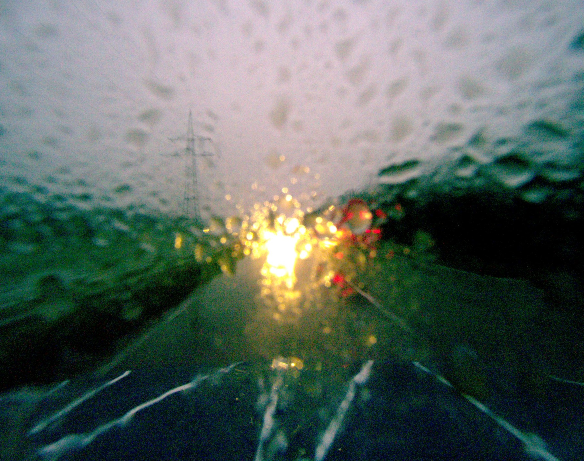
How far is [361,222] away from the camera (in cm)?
1132

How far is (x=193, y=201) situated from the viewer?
6375 centimetres

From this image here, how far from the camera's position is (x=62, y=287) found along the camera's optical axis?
14.4 m

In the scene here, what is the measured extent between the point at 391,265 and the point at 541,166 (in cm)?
1273

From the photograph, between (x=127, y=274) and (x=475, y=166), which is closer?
(x=475, y=166)

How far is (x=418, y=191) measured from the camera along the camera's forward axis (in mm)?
20914

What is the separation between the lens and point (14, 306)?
10985 millimetres

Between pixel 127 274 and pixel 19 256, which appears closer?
pixel 127 274

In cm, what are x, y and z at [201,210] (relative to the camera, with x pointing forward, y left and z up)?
(6671, 2365, 526)

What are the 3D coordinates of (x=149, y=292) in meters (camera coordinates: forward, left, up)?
(6.96, 3.87, -1.70)

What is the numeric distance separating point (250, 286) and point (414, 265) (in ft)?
22.6

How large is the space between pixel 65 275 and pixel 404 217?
87.4 feet

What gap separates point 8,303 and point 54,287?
10.3 ft

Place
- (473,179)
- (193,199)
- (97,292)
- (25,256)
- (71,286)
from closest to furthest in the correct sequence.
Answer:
(97,292) → (71,286) → (473,179) → (25,256) → (193,199)

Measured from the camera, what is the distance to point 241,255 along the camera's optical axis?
1580cm

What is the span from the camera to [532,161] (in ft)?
54.6

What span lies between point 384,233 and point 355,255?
5.22ft

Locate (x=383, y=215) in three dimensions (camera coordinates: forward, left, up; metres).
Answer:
(11.42, -3.98, 0.66)

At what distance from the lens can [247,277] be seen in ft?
29.1

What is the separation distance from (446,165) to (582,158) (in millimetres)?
8045

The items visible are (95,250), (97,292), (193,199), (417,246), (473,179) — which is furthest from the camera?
(193,199)

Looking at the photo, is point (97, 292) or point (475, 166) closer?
point (97, 292)

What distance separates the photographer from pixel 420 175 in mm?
20997
